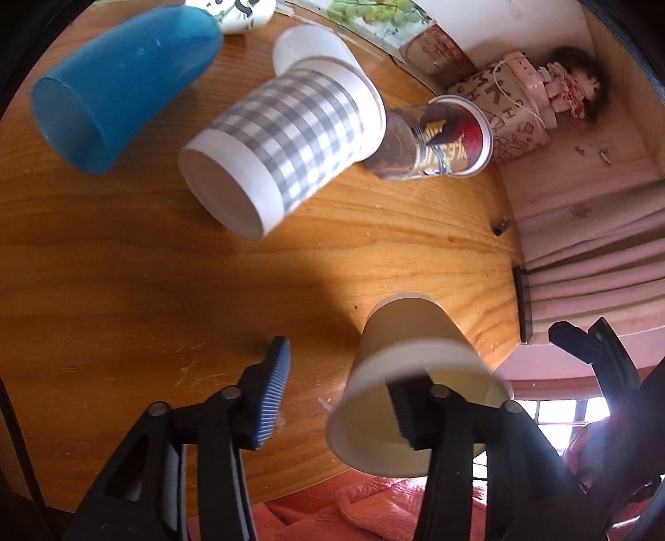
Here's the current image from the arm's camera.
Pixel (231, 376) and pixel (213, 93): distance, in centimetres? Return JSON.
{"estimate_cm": 17.3}
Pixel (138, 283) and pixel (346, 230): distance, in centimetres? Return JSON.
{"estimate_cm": 12.7}
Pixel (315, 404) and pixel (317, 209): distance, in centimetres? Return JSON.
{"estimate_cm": 11.6}
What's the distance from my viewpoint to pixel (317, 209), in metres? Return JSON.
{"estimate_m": 0.155}
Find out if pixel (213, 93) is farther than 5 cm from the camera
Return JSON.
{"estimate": true}
